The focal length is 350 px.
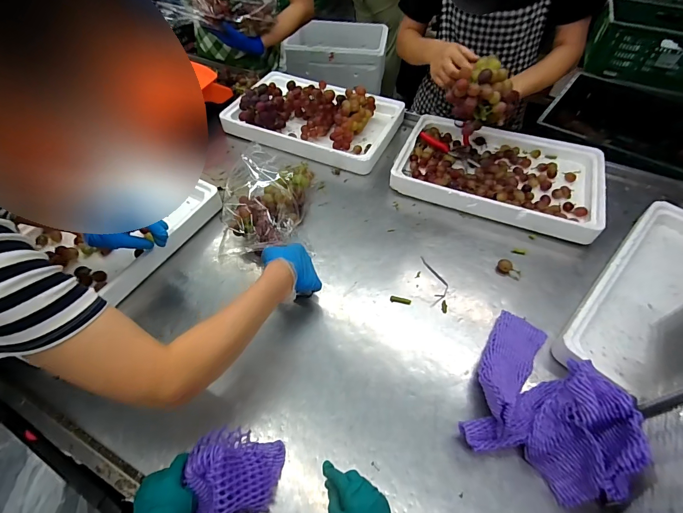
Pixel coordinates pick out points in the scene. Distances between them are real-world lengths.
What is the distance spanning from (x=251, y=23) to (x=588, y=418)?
138.4 cm

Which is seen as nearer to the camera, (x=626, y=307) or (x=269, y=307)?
(x=269, y=307)

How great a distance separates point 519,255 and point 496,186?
0.21 m

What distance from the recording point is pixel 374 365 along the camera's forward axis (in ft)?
2.03

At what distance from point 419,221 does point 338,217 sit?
20.0 centimetres

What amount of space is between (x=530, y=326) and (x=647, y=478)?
0.27m

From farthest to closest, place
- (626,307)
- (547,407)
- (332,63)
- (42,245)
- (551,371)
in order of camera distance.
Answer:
(332,63) → (42,245) → (626,307) → (551,371) → (547,407)

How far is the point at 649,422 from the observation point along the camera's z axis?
0.46 m

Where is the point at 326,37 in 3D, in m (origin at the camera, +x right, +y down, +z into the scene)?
(-0.098, -1.420, 2.281)

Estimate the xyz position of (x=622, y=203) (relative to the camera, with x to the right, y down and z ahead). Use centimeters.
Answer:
(73.3, -13.9, 91.6)

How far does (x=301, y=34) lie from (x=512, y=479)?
8.419ft

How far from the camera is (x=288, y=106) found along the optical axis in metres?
1.12

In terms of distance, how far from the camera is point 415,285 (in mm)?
731

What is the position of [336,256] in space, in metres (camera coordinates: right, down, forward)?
(-0.011, -0.001, 0.777)

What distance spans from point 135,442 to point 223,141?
2.730 ft

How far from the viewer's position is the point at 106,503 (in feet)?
1.58

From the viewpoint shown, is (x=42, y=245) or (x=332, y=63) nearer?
(x=42, y=245)

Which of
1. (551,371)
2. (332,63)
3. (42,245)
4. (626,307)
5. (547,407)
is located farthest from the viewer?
(332,63)

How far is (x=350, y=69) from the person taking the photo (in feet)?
6.75

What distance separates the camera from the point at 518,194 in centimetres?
87.7

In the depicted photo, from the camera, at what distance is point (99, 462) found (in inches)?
20.26

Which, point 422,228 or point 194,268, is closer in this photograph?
point 194,268

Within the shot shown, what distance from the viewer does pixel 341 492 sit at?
46.7 centimetres
